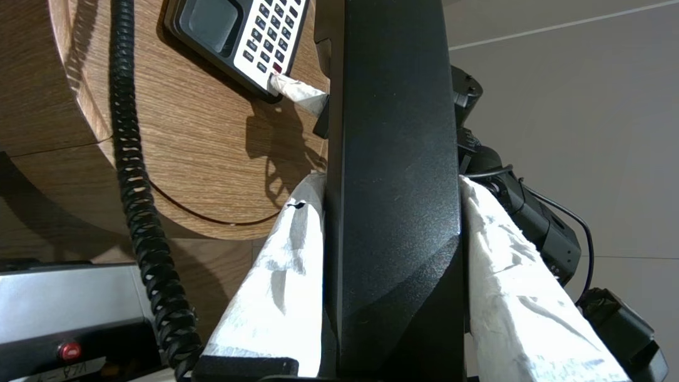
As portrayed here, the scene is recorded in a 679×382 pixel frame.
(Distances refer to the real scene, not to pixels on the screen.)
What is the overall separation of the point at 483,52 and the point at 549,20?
16.0cm

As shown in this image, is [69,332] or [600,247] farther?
[600,247]

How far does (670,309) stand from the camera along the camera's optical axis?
775mm

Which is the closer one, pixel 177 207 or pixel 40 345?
pixel 177 207

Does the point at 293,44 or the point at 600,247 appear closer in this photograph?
the point at 293,44

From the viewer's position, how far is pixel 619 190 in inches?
33.23

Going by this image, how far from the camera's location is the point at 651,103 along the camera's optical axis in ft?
2.718

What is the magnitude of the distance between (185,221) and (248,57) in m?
0.188

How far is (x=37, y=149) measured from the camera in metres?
0.385

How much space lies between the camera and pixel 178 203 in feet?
1.338

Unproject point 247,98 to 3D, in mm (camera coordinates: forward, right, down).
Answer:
(499, -110, -111)

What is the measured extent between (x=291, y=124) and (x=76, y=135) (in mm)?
278

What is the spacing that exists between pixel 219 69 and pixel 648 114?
2.823 ft

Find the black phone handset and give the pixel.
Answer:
[395, 166]

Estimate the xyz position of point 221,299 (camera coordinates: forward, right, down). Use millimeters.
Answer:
(1237, -358, 331)

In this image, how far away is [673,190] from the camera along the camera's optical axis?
79.5 cm

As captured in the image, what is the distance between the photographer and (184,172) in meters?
0.416

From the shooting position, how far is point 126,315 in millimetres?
696
